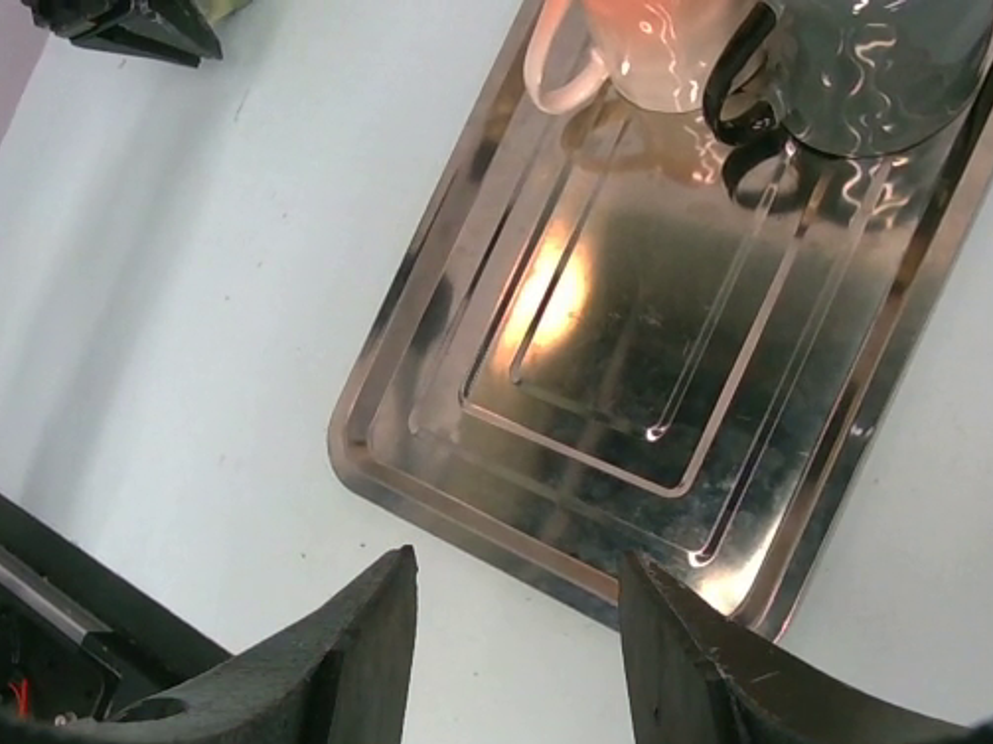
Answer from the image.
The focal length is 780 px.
<question>If a tool must reach the mug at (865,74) from the side not facing the handle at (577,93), is that left or right, from the camera's view?</question>
<answer>right</answer>
<question>To touch the handle and then the mug, should the gripper travel to the right or left?</question>
<answer>right</answer>
<question>If the photo were flipped horizontally, which side would the tray at (646,330) be on, left or right?</question>
<answer>left</answer>
